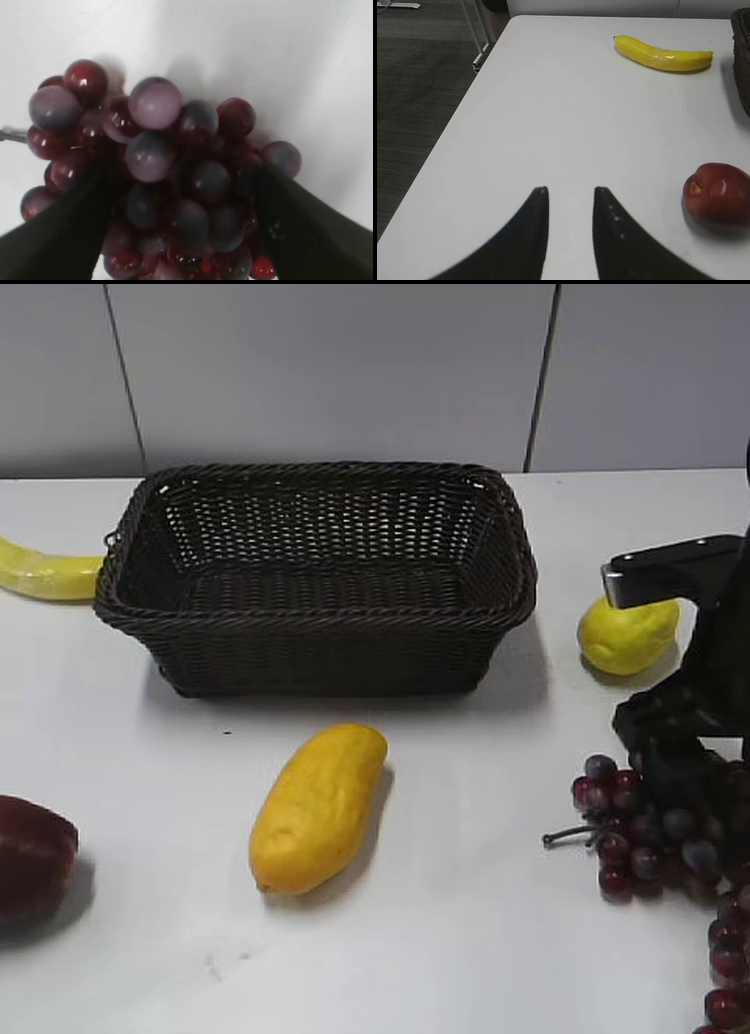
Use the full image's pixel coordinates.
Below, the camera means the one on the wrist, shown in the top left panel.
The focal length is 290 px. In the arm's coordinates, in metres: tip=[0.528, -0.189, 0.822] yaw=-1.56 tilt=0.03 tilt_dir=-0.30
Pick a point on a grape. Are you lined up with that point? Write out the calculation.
Grape: at (151, 159)
Going straight down, the gripper lands at: (185, 189)
Error right in the picture ≈ -0.013 m
Error up in the picture ≈ 0.024 m
Picture right, in the arm's axes = (cos(yaw), sin(yaw)) = (cos(-1.56), sin(-1.56)) = (0.011, -1.000)
Picture up, in the arm's axes = (-sin(yaw), cos(yaw)) = (1.000, 0.011)
Move = error right · picture right + error up · picture up = -0.013 · (0.011, -1.000) + 0.024 · (1.000, 0.011) = (0.024, 0.013) m
New position = tip + move = (0.528, -0.189) + (0.024, 0.013) = (0.552, -0.176) m
Distance to move = √(0.024² + 0.013²) = 0.027 m
Lined up (within 0.02 m)? 0.027 ≥ 0.02, so no
